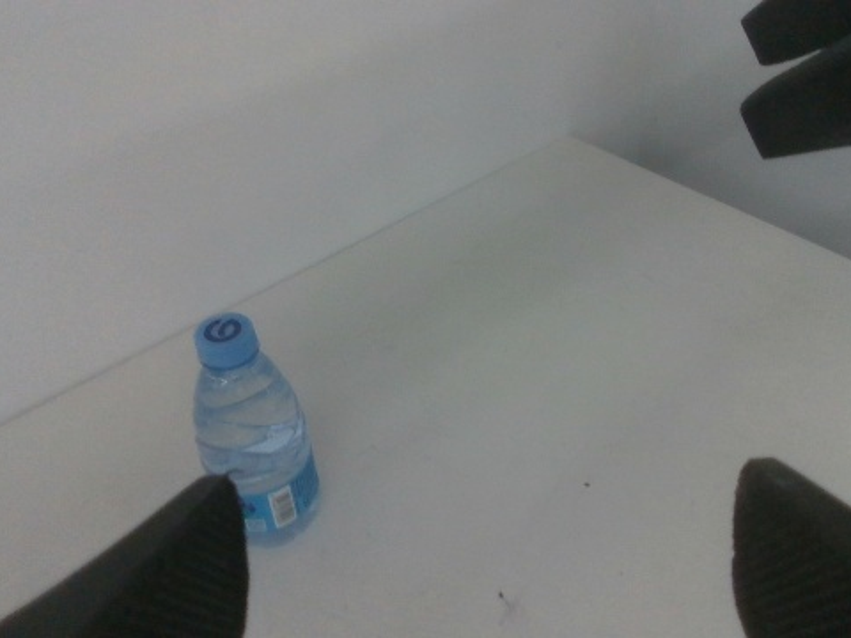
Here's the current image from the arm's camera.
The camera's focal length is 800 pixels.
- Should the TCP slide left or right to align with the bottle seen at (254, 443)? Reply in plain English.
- The lateral correction needed for the bottle seen at (254, 443) is to the left.
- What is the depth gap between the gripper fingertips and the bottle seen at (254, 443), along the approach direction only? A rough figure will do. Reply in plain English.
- Only counting the approach direction, the bottle seen at (254, 443) is forward of the fingertip plane by 301 mm.
